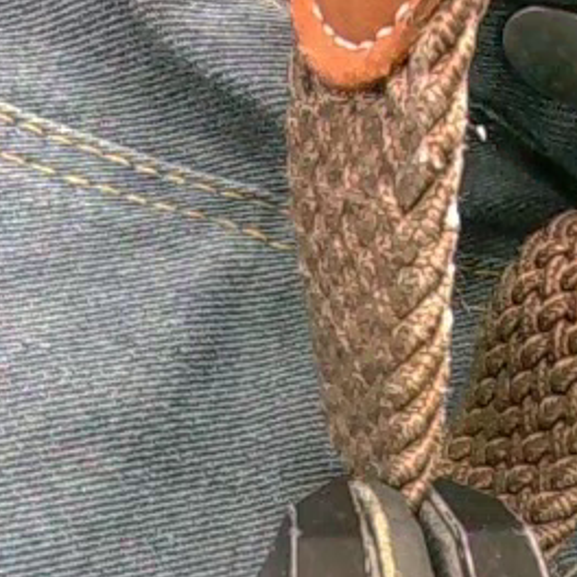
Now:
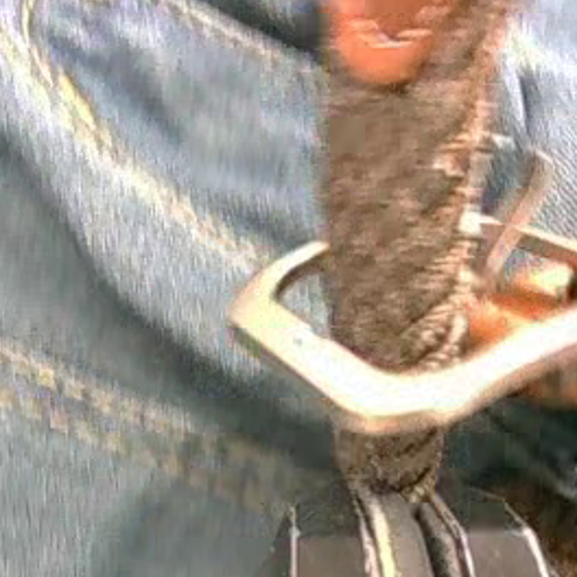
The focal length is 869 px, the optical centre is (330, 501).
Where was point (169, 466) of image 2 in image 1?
[251, 230]
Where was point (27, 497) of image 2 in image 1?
[114, 266]
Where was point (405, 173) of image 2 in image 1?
moved
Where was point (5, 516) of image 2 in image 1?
[95, 286]
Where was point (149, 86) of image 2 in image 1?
out of view
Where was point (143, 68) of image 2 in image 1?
out of view
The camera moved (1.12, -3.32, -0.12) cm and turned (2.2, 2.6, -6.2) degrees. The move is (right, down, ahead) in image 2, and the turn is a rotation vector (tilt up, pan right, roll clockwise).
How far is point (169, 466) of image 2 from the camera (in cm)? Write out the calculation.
Same point in image 1: (251, 230)
Lens distortion: small
Without the rotation = (251, 230) rotated by (-2.2, -2.6, 6.2) degrees = (240, 256)
Disparity in y = 256 − 466 = -210 px
Pixels from centre = 256 − 501 = -245 px
Depth = (focal length × move down − pixels from centre × move ahead) / disparity = (869 × (-3.32) − (-245) × (-0.12)) / (-210) = (-2885.08 − 29.4) / (-210) = -2914.48 / (-210) = 13.9 cm
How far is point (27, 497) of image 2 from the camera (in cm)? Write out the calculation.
Same point in image 1: (114, 266)
Lens distortion: small
Without the rotation = (114, 266) rotated by (-2.2, -2.6, 6.2) degrees = (99, 275)
Disparity in y = 275 − 497 = -222 px
Pixels from centre = 275 − 501 = -226 px
Depth = (focal length × move down − pixels from centre × move ahead) / disparity = (869 × (-3.32) − (-226) × (-0.12)) / (-222) = (-2885.08 − 27.12) / (-222) = -2912.2 / (-222) = 13.1 cm
